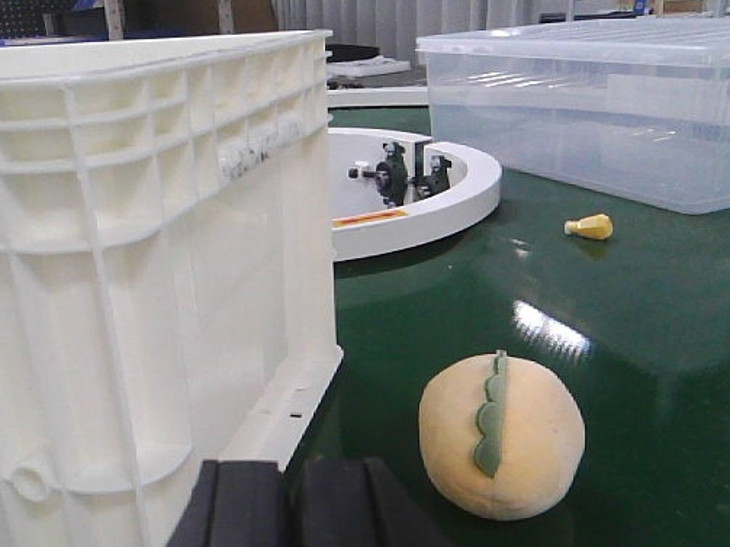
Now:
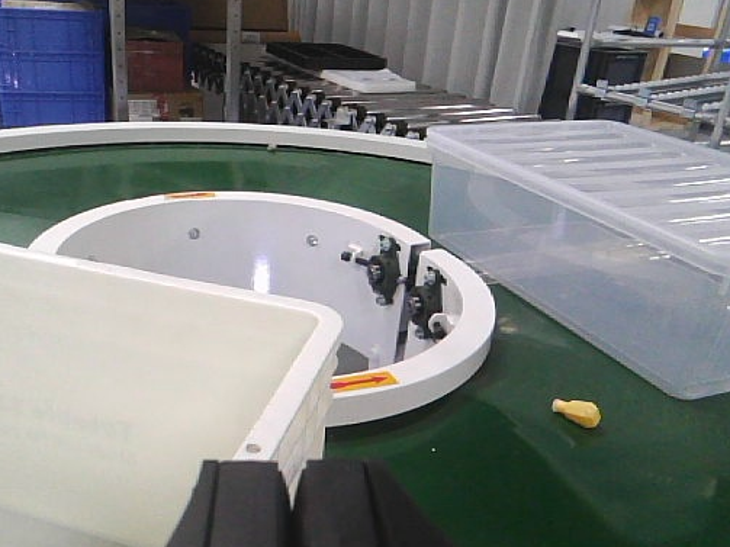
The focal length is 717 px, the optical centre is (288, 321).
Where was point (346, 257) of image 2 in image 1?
[353, 174]
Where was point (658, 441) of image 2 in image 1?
[672, 241]
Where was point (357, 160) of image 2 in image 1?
[356, 113]
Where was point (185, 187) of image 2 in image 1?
hidden
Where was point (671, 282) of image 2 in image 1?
[665, 96]
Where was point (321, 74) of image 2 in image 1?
hidden
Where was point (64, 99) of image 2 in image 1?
hidden
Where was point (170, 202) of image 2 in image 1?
hidden
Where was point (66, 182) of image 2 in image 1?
hidden
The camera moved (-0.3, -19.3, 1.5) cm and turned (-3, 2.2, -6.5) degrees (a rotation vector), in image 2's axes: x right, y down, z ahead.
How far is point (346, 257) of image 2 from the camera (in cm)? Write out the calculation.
Same point in image 1: (353, 174)
Lens distortion: small
With the camera's turn undone = (353, 174) rotated by (3, -2.2, 6.5) degrees = (344, 142)
Shift in y = 142 - 257 = -115 px
Pixels from centre = 142 - 321 = -179 px
Depth = (focal length × move down - pixels from centre × move ahead) / shift = (717 × (-19.3) - (-179) × 1.5) / (-115) = (-13838.1 - (-268.5)) / (-115) = -13569.6 / (-115) = 118.0 cm
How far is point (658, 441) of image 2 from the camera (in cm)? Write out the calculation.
Same point in image 1: (672, 241)
Lens distortion: small
With the camera's turn undone = (672, 241) rotated by (3, -2.2, 6.5) degrees = (648, 247)
Shift in y = 247 - 441 = -194 px
Pixels from centre = 247 - 321 = -74 px
Depth = (focal length × move down - pixels from centre × move ahead) / shift = (717 × (-19.3) - (-74) × 1.5) / (-194) = (-13838.1 - (-111)) / (-194) = -13727.1 / (-194) = 70.8 cm
